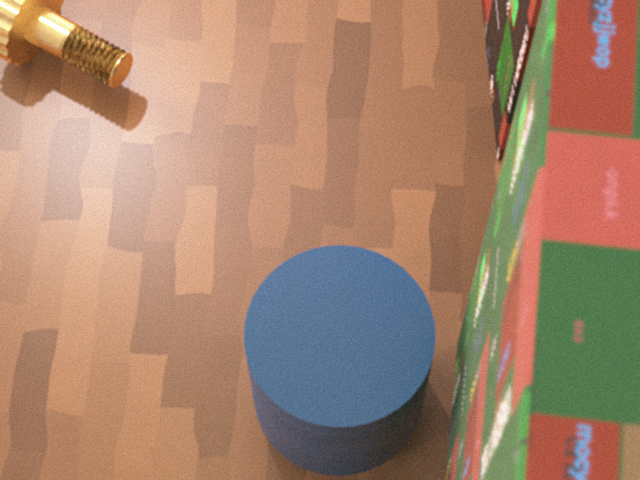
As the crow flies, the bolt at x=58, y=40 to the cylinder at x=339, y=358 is 5.6 inches.
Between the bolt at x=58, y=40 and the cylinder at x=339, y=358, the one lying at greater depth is the bolt.
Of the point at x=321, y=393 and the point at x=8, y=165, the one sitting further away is the point at x=8, y=165.
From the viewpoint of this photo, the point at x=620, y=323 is 8.4 inches away.
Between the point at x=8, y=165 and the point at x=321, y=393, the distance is 5.4 inches.
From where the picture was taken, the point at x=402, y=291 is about 14.6 inches away.
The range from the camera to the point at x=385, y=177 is 17.3 inches.
